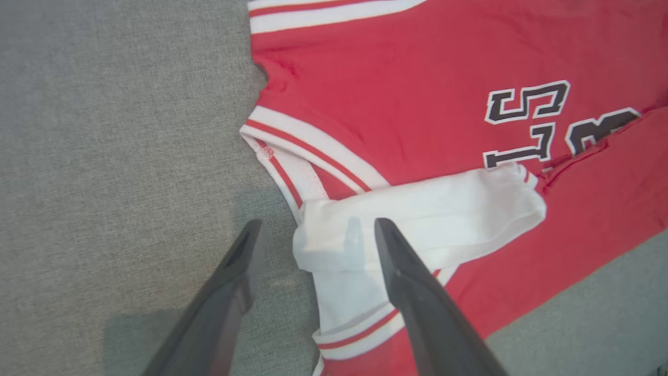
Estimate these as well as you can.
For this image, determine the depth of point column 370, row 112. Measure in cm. 16.3
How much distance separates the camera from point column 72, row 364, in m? 0.116
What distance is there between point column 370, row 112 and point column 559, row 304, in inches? 8.0
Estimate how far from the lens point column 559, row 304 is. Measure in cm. 20.3
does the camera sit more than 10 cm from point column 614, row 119 yes
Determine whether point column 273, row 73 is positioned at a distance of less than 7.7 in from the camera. yes
